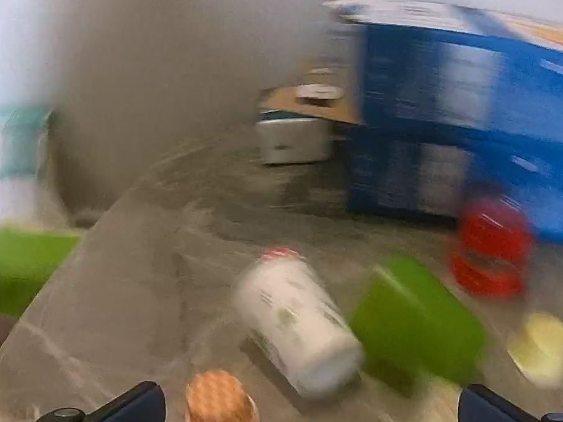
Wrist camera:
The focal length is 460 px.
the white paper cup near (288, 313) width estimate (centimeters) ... 6.0
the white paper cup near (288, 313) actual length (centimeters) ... 10.6
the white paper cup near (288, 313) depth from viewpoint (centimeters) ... 30.7
